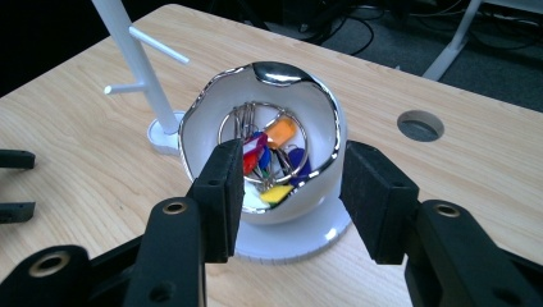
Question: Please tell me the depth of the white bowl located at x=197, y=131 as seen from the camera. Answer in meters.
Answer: About 0.245 m

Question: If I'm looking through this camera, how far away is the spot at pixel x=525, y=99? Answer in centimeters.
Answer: About 117.6 cm

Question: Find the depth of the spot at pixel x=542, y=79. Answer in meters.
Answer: About 1.228 m

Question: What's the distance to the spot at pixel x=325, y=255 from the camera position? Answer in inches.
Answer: About 9.4 in

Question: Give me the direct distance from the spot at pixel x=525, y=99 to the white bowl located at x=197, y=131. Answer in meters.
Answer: About 1.492 m

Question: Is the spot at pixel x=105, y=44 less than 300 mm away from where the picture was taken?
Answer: Nope

